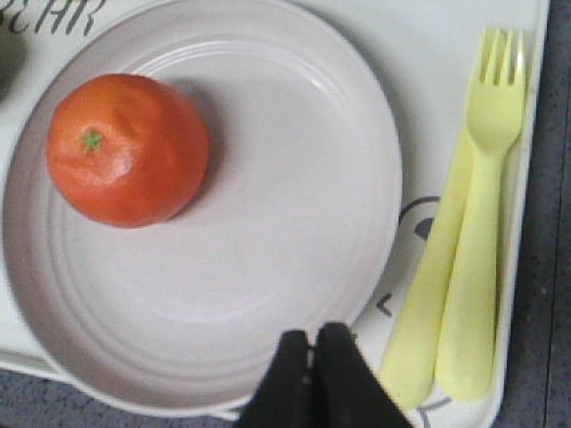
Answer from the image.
Which is nearer in depth, the spot at pixel (336, 380) or the spot at pixel (2, 186)?
Answer:
spot at pixel (336, 380)
Which is nearer in depth, the spot at pixel (320, 142) or the spot at pixel (389, 408)?
Answer:
spot at pixel (389, 408)
Determine whether the spot at pixel (462, 412) is positioned at a distance of less than 50 cm from the camera.
Answer:
Yes.
